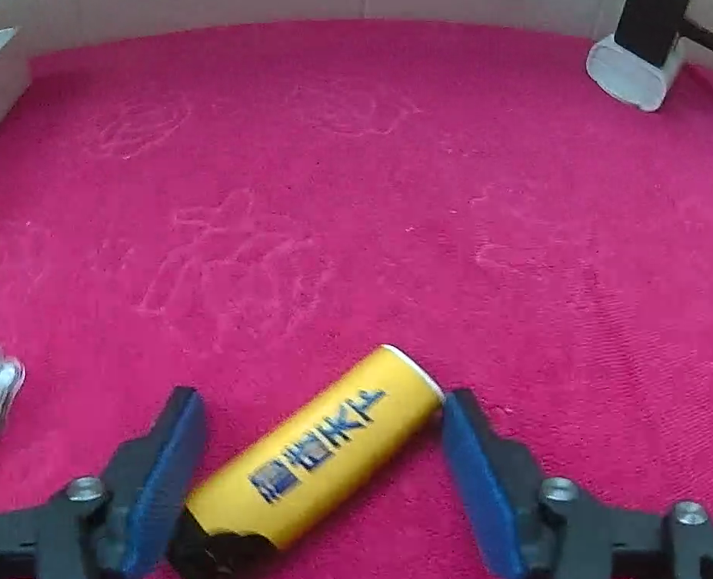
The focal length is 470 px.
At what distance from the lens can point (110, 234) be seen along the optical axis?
15.7 cm

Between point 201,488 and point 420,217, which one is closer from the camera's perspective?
point 201,488

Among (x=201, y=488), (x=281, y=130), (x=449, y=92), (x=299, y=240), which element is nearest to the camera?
(x=201, y=488)

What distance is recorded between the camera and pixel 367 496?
112 millimetres

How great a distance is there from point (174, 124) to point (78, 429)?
0.475 ft

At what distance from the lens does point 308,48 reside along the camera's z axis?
0.25 metres

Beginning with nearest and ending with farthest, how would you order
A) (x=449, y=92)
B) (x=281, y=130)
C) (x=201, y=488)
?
(x=201, y=488) → (x=281, y=130) → (x=449, y=92)

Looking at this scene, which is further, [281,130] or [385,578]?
[281,130]

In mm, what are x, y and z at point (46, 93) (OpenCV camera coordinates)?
(-179, -113, 215)

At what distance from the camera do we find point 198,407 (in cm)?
11.2

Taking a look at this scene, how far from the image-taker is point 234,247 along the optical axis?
0.516 ft

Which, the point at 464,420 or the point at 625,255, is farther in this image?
the point at 625,255

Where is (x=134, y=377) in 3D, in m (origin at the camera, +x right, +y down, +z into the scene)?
(-0.064, 0.026, 0.125)

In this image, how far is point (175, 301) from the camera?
142 mm

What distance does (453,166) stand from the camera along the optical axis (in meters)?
0.19

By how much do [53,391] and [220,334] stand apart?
0.06 m

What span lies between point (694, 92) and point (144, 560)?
422 mm

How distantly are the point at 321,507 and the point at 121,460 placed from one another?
0.153ft

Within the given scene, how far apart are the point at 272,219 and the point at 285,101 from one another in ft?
0.27

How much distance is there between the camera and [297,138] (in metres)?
0.20

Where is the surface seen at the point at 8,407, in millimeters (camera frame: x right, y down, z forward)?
(-105, 38, 112)

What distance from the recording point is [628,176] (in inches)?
7.94

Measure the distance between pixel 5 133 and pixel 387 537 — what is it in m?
0.26
